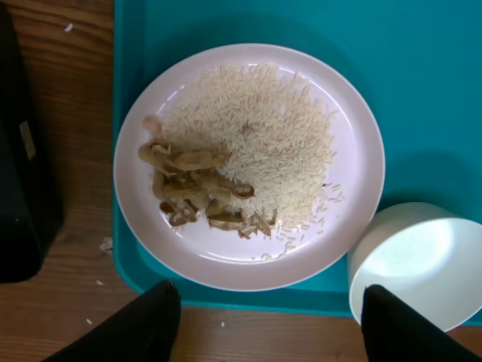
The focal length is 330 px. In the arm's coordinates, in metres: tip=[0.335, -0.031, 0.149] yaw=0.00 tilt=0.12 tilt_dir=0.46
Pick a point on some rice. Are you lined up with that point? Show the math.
Rice: at (245, 112)
Going straight down, the gripper lands at: (250, 153)
Offset right in the picture ≈ -0.003 m
Offset up in the picture ≈ 0.027 m
Picture right, in the arm's axes = (cos(yaw), sin(yaw)) = (cos(0.00), sin(0.00)) = (1.000, 0.000)
Picture up, in the arm's axes = (-sin(yaw), cos(yaw)) = (0.000, 1.000)
Move = offset right × picture right + offset up × picture up = -0.003 × (1.000, 0.000) + 0.027 × (0.000, 1.000) = (-0.003, 0.027) m
New position = tip + move = (0.335, -0.031) + (-0.003, 0.027) = (0.332, -0.004) m
Distance to move = √((-0.003)² + 0.027²) = 0.027 m
Lined up (within 0.02 m)? 0.027 ≥ 0.02, so no
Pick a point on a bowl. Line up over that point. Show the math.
Bowl: at (428, 252)
Going straight down, the gripper lands at: (250, 153)
Offset right in the picture ≈ 0.156 m
Offset up in the picture ≈ -0.100 m
Picture right, in the arm's axes = (cos(yaw), sin(yaw)) = (cos(0.00), sin(0.00)) = (1.000, 0.000)
Picture up, in the arm's axes = (-sin(yaw), cos(yaw)) = (0.000, 1.000)
Move = offset right × picture right + offset up × picture up = 0.156 × (1.000, 0.000) + (-0.100) × (0.000, 1.000) = (0.156, -0.100) m
New position = tip + move = (0.335, -0.031) + (0.156, -0.100) = (0.491, -0.131) m
Distance to move = √(0.156² + (-0.100)²) = 0.185 m
Already lined up (within 0.02 m)? 0.185 ≥ 0.02, so no
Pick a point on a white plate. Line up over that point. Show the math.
White plate: at (232, 262)
Going straight down, the gripper lands at: (250, 153)
Offset right in the picture ≈ -0.016 m
Offset up in the picture ≈ -0.097 m
Picture right, in the arm's axes = (cos(yaw), sin(yaw)) = (cos(0.00), sin(0.00)) = (1.000, 0.000)
Picture up, in the arm's axes = (-sin(yaw), cos(yaw)) = (0.000, 1.000)
Move = offset right × picture right + offset up × picture up = -0.016 × (1.000, 0.000) + (-0.097) × (0.000, 1.000) = (-0.016, -0.097) m
New position = tip + move = (0.335, -0.031) + (-0.016, -0.097) = (0.319, -0.128) m
Distance to move = √((-0.016)² + (-0.097)²) = 0.098 m
Already lined up (within 0.02 m)? 0.098 ≥ 0.02, so no
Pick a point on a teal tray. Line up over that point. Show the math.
Teal tray: at (468, 70)
Going straight down, the gripper lands at: (250, 153)
Offset right in the picture ≈ 0.155 m
Offset up in the picture ≈ 0.053 m
Picture right, in the arm's axes = (cos(yaw), sin(yaw)) = (cos(0.00), sin(0.00)) = (1.000, 0.000)
Picture up, in the arm's axes = (-sin(yaw), cos(yaw)) = (0.000, 1.000)
Move = offset right × picture right + offset up × picture up = 0.155 × (1.000, 0.000) + 0.053 × (0.000, 1.000) = (0.155, 0.053) m
New position = tip + move = (0.335, -0.031) + (0.155, 0.053) = (0.490, 0.022) m
Distance to move = √(0.155² + 0.053²) = 0.164 m
Already lined up (within 0.02 m)? 0.164 ≥ 0.02, so no
